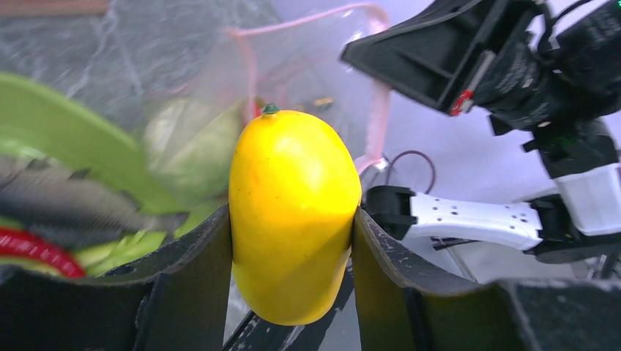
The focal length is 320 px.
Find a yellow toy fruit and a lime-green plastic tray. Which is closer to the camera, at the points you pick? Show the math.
Yellow toy fruit: at (294, 182), depth ≈ 11.7 cm
Lime-green plastic tray: at (50, 127), depth ≈ 30.3 cm
Depths: 11.7 < 30.3
Answer: yellow toy fruit
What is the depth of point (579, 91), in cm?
26.0
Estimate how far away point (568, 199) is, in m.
0.387
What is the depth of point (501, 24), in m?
0.222
